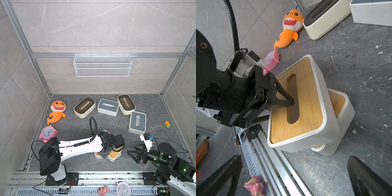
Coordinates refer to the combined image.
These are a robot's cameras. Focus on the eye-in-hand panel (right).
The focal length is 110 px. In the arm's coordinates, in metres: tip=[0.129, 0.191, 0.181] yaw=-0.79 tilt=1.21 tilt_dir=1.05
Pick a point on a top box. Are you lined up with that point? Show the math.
Top box: pixel (308, 101)
Going straight down, the gripper lands at: (349, 176)
Error right in the picture ≈ -0.014 m
Error up in the picture ≈ 0.095 m
Picture right, in the arm's axes = (cos(yaw), sin(yaw)) = (cos(-0.79), sin(-0.79)) = (0.704, -0.710)
Picture up, in the arm's axes = (-sin(yaw), cos(yaw)) = (0.710, 0.704)
Move = error right · picture right + error up · picture up = -0.014 · (0.704, -0.710) + 0.095 · (0.710, 0.704) = (0.058, 0.077) m
Goal = tip + move = (0.129, 0.191) + (0.058, 0.077) = (0.187, 0.268) m
Distance to move = √(0.058² + 0.077²) = 0.096 m
Lined up (within 0.02 m)? 0.096 ≥ 0.02, so no
